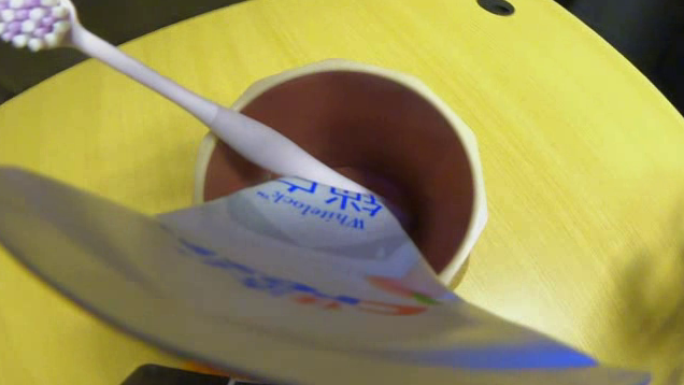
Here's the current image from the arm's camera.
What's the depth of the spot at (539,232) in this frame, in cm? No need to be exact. roughly 22 cm
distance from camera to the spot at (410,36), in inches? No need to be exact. roughly 12 in
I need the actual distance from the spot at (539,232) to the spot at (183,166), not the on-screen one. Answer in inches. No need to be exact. roughly 11 in
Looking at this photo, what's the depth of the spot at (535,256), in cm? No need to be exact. roughly 22 cm
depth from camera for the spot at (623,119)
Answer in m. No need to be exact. roughly 0.27 m
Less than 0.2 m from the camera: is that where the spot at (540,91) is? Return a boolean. false
